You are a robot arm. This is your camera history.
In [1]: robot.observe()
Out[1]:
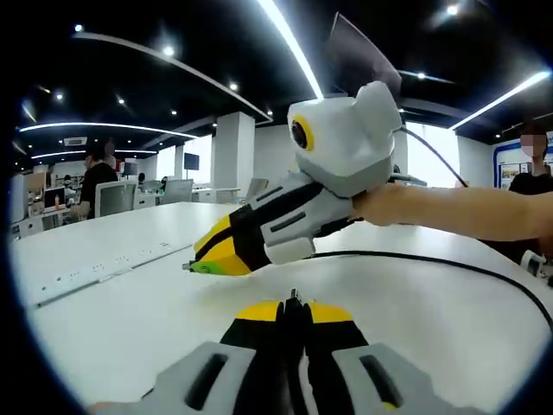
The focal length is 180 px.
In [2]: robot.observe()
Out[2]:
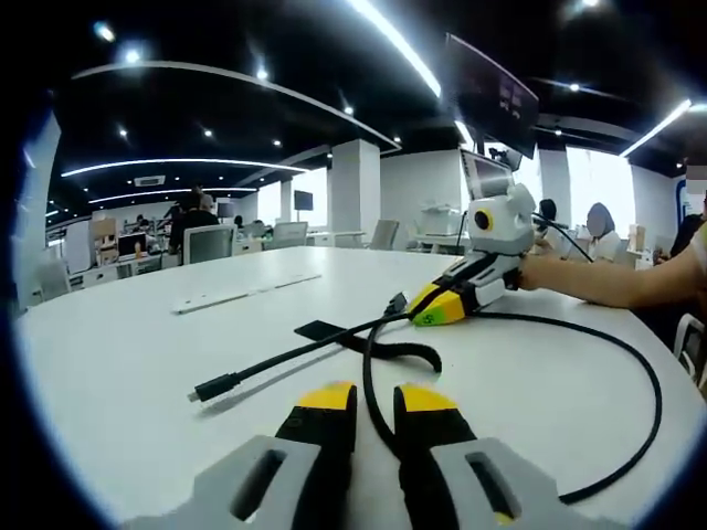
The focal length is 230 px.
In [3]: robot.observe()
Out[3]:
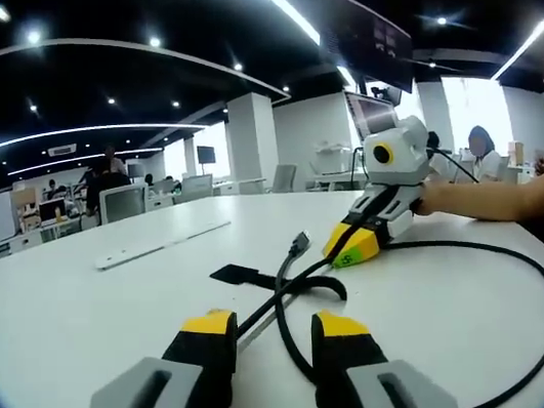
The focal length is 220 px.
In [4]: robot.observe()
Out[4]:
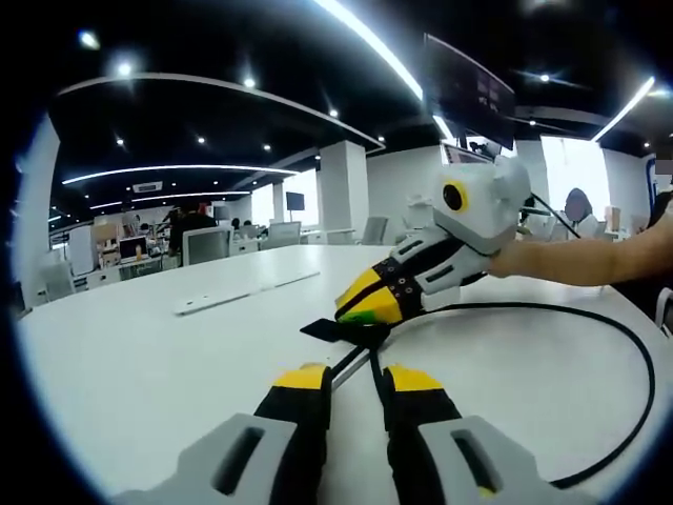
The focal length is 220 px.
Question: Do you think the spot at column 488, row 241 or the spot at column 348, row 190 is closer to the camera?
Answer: spot at column 488, row 241

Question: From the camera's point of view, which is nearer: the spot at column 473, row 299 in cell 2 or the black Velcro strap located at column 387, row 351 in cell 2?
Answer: black Velcro strap located at column 387, row 351 in cell 2

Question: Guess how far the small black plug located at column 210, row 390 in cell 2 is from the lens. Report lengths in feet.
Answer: 0.3

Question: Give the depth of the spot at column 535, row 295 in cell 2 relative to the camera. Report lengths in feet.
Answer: 1.0

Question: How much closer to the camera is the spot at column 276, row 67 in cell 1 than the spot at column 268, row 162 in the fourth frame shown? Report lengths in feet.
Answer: 8.3

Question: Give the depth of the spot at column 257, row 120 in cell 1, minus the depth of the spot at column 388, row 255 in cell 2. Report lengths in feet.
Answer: 11.7

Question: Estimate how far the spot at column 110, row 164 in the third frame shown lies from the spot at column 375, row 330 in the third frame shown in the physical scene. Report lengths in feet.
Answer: 7.2

